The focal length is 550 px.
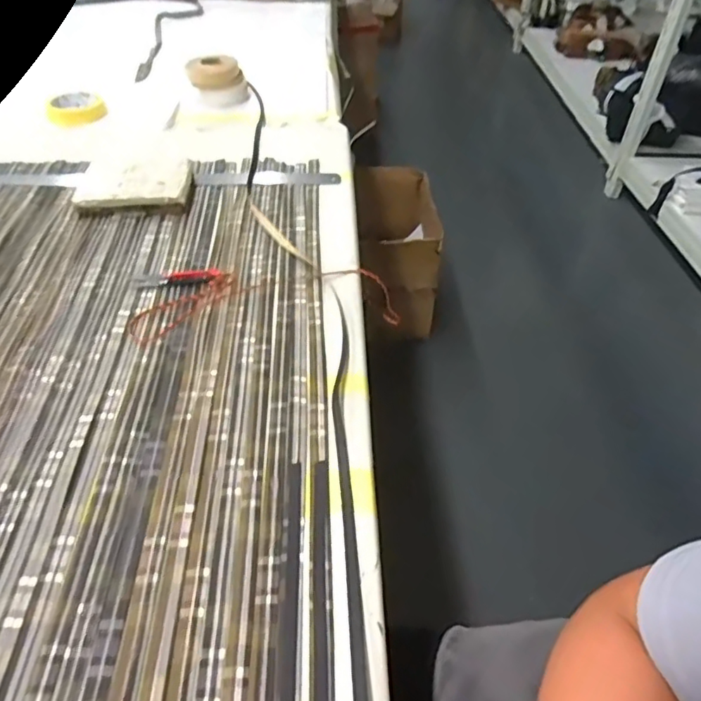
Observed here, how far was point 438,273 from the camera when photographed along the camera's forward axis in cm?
150.9

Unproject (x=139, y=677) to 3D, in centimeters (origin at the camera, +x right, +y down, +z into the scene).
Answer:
(-13.2, 20.4, 34.4)

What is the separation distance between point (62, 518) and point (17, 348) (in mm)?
213

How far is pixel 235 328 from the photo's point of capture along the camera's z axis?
22.47 inches

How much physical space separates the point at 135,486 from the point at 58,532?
61 mm

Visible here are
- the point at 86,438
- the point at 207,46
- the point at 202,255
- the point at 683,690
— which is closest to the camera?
the point at 683,690

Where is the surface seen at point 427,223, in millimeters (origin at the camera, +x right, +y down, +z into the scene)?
(241, -398, 1731)

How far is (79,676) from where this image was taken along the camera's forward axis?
344mm

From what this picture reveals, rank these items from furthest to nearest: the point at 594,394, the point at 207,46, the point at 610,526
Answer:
the point at 594,394, the point at 610,526, the point at 207,46

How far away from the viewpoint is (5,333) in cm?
56.3

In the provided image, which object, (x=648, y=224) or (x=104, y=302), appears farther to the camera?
(x=648, y=224)

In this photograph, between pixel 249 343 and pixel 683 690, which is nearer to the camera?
pixel 683 690

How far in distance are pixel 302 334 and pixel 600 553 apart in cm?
132.8

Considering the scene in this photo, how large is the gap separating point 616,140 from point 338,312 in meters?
2.123

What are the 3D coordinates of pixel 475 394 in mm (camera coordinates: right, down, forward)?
(375, 132, 1658)

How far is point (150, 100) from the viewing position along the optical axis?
1.029m

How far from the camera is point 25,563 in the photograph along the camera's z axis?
39.5 centimetres

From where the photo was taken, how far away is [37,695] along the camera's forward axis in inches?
13.25

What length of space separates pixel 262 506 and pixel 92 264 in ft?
1.292

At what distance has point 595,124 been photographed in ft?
8.364

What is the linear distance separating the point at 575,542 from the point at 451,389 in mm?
537

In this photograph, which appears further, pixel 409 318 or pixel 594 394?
pixel 594 394

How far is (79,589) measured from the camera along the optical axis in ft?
1.254
